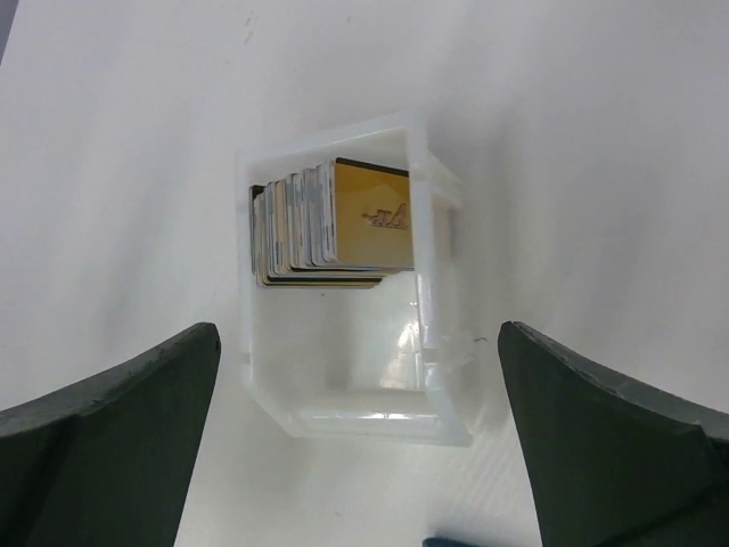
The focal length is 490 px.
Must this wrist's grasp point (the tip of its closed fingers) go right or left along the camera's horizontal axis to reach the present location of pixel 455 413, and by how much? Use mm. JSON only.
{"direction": "right", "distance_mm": 50}

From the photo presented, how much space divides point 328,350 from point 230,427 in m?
0.109

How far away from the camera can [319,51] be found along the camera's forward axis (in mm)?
365

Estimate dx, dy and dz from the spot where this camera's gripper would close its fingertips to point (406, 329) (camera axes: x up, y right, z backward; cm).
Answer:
(-2.0, 3.0, -17.6)

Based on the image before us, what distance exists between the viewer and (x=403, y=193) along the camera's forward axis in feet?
0.940

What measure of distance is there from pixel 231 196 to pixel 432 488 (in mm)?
261

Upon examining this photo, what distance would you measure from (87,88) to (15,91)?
120mm

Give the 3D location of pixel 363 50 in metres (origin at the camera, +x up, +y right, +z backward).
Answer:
(0.158, 0.000, -0.349)

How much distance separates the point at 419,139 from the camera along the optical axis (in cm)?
25.1

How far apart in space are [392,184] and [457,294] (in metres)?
0.083

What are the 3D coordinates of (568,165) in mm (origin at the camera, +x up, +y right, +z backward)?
(63, 120, -288)

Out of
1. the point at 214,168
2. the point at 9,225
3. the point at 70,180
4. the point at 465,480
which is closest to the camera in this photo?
the point at 465,480

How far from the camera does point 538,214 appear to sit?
0.294m

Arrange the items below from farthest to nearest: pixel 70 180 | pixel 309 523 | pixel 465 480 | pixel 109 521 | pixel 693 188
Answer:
1. pixel 70 180
2. pixel 309 523
3. pixel 465 480
4. pixel 693 188
5. pixel 109 521

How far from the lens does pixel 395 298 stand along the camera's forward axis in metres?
0.330

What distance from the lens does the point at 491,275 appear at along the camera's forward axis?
0.304 metres

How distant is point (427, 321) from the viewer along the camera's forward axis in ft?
0.792

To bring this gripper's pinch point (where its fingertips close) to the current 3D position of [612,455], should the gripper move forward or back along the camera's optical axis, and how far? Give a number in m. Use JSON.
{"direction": "back", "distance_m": 0.066}

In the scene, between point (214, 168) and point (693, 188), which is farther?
point (214, 168)

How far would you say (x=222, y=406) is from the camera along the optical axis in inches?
15.33

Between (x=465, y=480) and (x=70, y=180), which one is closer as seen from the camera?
(x=465, y=480)

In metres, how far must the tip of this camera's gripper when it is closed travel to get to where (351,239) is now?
0.123

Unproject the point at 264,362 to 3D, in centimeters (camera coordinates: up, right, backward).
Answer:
(-5.3, -6.0, -29.4)

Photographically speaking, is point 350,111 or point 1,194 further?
point 1,194

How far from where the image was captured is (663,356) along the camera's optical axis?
26.3cm

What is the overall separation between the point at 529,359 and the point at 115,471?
9.5cm

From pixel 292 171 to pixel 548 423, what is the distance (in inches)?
8.80
